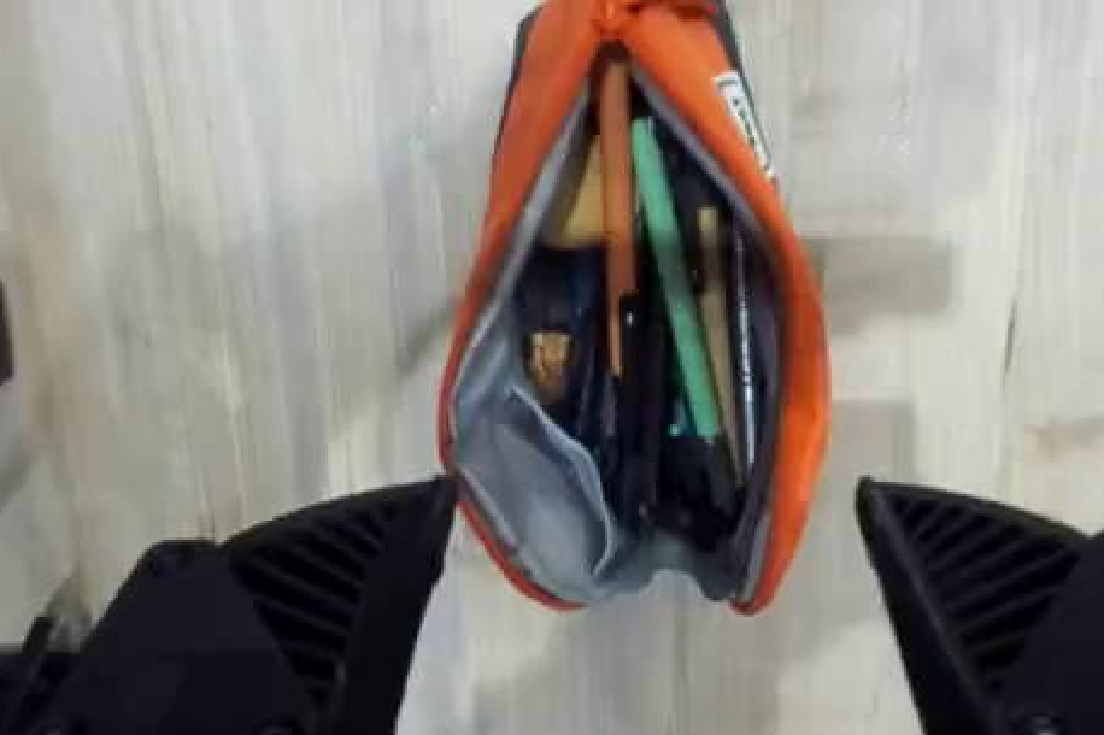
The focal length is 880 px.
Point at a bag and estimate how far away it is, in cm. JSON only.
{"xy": [582, 541], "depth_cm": 32.2}
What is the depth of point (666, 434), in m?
0.337
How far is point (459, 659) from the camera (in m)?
0.396
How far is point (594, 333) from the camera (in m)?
0.329
